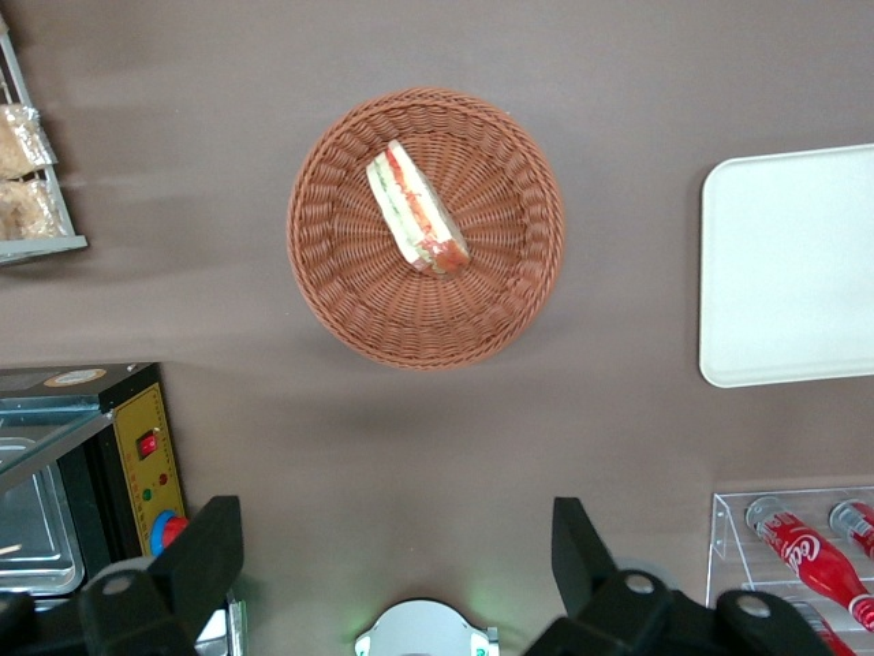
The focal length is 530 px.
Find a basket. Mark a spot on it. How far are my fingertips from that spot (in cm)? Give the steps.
Where the fingertips would meet: at (401, 505), depth: about 16.3 cm
Basket: at (407, 320), depth: about 62.4 cm
Forward = object depth - fingertip depth = 62.4 - 16.3 = 46.1 cm
Right of the fingertips: about -2.7 cm
Down from the fingertips: about -7.0 cm
Straight-line distance = sqrt(forward^2 + right^2 + down^2) = sqrt(46.1^2 + (-2.7)^2 + (-7.0)^2) = 46.7 cm
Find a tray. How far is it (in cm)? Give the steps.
Location: (787, 219)
Opposite edges: (786, 155), (786, 381)
Span in pixels = 381 - 155 = 226 px
Actual span: about 26.5 cm
Depth = focal length * actual span / span in pixels = 530 * 26.5 / 226 = 62.1 cm
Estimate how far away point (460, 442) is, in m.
0.676
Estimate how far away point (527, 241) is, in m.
0.588
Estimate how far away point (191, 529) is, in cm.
12.6
